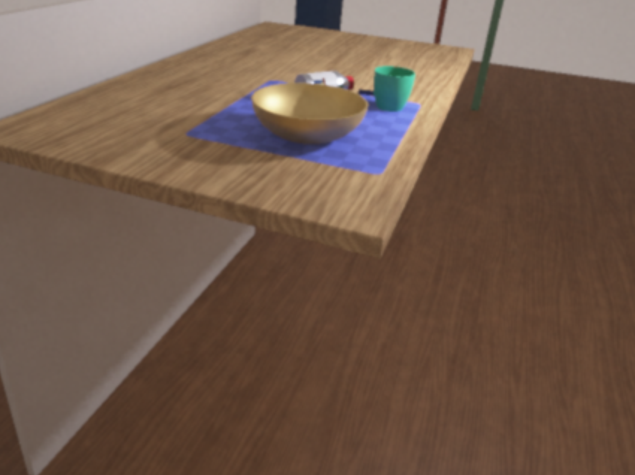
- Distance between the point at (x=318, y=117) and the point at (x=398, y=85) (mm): 172
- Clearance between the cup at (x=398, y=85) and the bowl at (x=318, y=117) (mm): 105
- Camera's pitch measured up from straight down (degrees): 58
